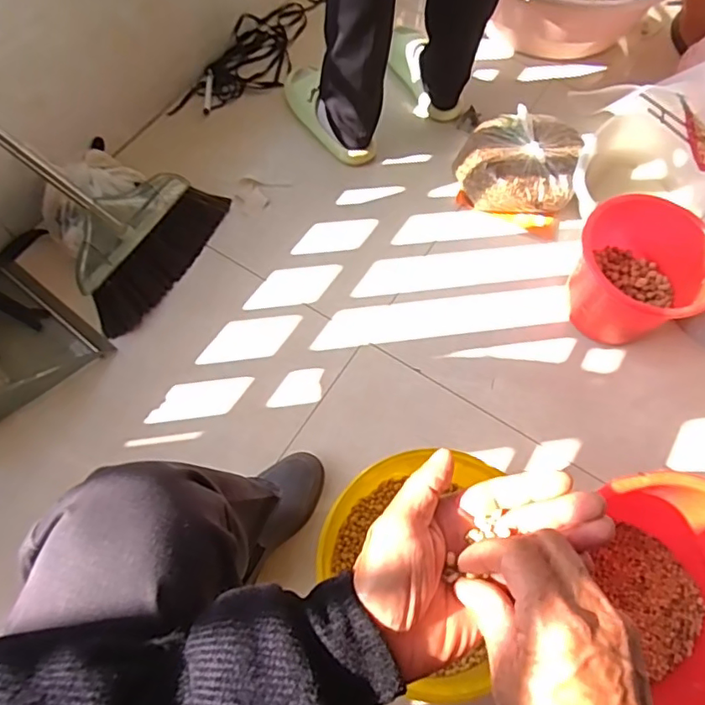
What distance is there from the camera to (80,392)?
0.934 metres

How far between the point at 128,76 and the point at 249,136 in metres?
0.230

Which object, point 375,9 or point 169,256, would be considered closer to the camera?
point 375,9

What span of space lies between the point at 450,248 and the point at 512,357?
244 mm

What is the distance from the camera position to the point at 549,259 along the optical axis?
104.5cm

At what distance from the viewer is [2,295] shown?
3.049 feet

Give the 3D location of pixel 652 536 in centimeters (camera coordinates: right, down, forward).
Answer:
(43.3, 26.6, 78.4)

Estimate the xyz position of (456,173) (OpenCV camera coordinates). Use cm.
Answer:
(20.1, -34.3, 108.1)

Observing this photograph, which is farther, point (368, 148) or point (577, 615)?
point (368, 148)

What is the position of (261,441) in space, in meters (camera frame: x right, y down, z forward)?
(-0.145, 0.143, 0.900)

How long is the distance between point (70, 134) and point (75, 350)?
37.6 cm

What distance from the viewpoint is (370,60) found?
0.953 metres

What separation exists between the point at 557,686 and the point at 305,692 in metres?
0.118

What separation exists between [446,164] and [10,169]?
769 mm

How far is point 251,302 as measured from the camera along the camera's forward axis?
3.217 ft

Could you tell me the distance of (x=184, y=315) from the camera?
97.0cm

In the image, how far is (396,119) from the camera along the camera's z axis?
3.883 ft

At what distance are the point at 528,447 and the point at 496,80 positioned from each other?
81.3 centimetres

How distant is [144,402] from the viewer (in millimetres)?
917

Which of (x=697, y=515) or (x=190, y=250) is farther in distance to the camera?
(x=190, y=250)

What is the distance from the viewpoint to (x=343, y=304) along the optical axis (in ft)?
3.280

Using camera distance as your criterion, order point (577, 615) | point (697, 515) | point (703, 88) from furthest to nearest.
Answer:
point (703, 88) > point (697, 515) > point (577, 615)

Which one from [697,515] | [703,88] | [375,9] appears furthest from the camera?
[703,88]
